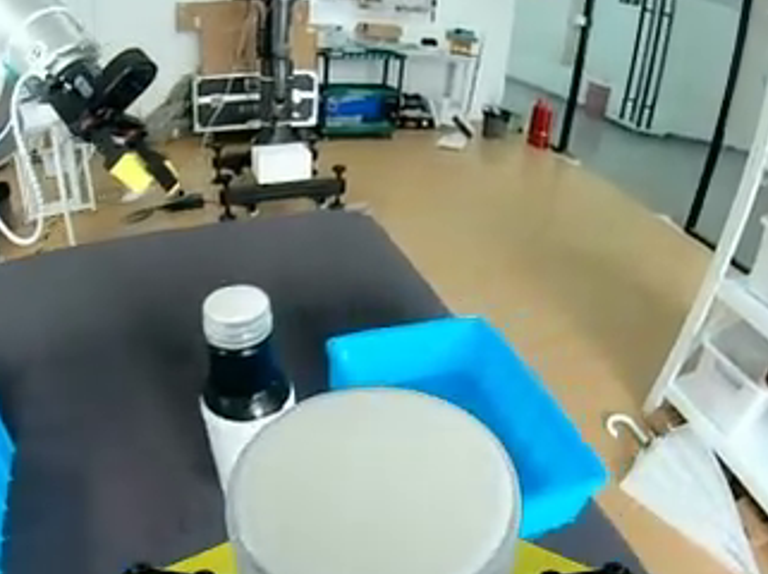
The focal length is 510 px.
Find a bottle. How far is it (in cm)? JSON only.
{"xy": [250, 391], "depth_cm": 30.1}
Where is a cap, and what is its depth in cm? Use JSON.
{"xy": [372, 503], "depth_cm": 6.9}
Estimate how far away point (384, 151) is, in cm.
362.9
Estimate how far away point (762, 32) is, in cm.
211.3
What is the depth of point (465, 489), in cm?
7.2
